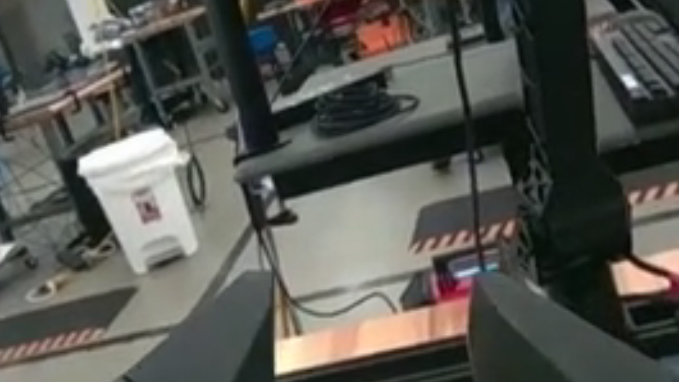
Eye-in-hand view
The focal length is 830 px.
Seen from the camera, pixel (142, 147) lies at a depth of 153 inches.
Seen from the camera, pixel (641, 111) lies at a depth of 39 inches.
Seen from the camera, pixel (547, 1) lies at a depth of 21 inches.
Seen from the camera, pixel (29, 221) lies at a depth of 196 inches.
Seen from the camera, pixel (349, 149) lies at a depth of 42 inches.
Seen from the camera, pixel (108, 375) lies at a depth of 121 inches.
